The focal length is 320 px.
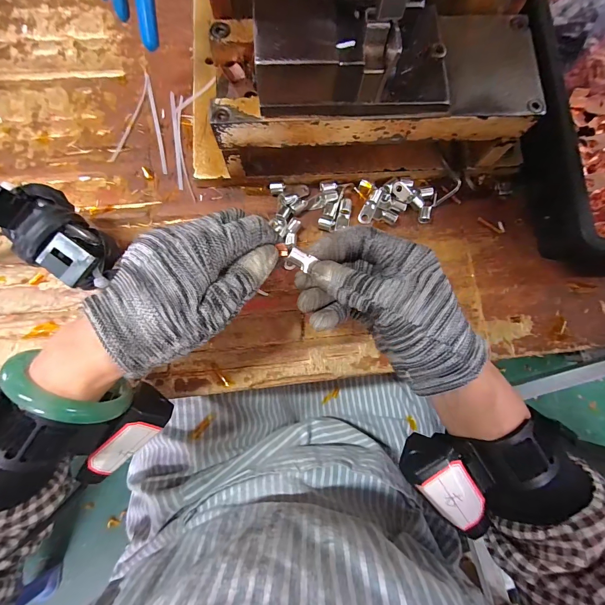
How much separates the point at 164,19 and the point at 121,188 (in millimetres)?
185

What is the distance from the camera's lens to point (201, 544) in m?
0.23

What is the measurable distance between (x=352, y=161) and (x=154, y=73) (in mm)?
215

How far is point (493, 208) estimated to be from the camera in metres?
0.30

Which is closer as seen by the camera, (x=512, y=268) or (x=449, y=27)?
(x=449, y=27)

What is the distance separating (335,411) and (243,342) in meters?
0.25

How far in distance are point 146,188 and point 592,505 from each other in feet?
1.32

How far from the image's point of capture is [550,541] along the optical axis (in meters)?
0.20

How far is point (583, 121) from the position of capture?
308mm

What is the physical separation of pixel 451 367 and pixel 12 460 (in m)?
0.24

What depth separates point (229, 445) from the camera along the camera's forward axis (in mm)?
373

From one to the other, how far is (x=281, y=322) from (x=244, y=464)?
0.18 meters

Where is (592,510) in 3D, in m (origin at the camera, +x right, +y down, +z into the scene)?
(0.169, 0.121, 0.188)

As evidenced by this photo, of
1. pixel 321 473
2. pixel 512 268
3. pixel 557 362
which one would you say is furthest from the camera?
pixel 557 362

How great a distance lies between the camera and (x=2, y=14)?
31.7 cm

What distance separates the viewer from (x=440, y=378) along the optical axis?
0.20 metres

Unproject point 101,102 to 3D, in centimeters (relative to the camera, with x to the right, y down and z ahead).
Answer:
(-19.4, -19.3, 31.1)

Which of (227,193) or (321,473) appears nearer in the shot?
(227,193)

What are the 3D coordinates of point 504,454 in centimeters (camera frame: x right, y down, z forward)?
(12.4, 9.3, 19.8)

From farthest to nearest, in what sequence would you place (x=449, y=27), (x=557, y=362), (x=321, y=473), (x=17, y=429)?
(x=557, y=362) → (x=321, y=473) → (x=449, y=27) → (x=17, y=429)

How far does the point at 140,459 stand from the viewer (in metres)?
0.38

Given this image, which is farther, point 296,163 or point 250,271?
point 296,163

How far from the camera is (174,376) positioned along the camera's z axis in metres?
0.27
